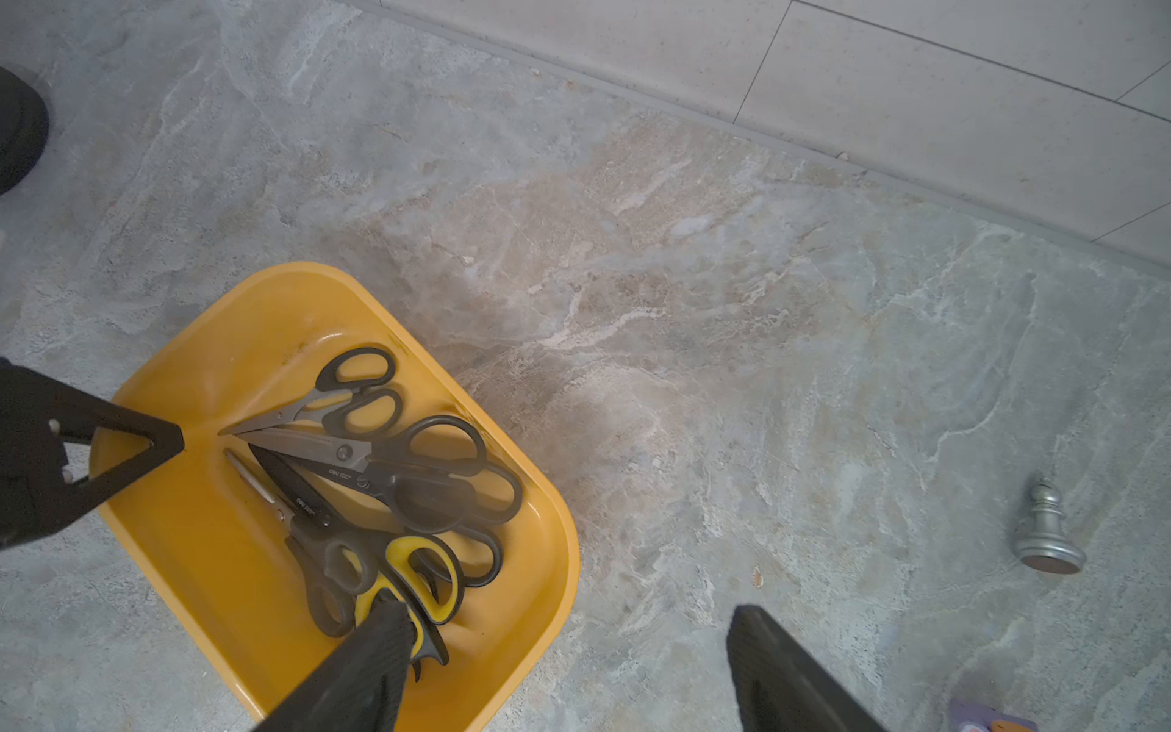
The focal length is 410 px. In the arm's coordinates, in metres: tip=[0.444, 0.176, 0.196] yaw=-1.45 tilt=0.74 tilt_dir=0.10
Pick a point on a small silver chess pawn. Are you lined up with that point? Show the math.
Small silver chess pawn: pixel (1044, 532)
Going straight down, the gripper lands at: (565, 561)
Gap right in the picture ≈ 0.305 m
Gap up in the picture ≈ 0.014 m
Picture right, in the arm's axes = (cos(yaw), sin(yaw)) = (cos(-1.45), sin(-1.45)) = (0.121, -0.993)
Picture up, in the arm's axes = (-sin(yaw), cos(yaw)) = (0.993, 0.121)
Move = gap right × picture right + gap up × picture up = 0.305 × (0.121, -0.993) + 0.014 × (0.993, 0.121) = (0.051, -0.301) m
Goal = tip + move = (0.444, 0.176) + (0.051, -0.301) = (0.495, -0.125) m
Length of the move = √(0.051² + (-0.301)²) = 0.305 m
Lined up (within 0.02 m)? 0.305 ≥ 0.02, so no
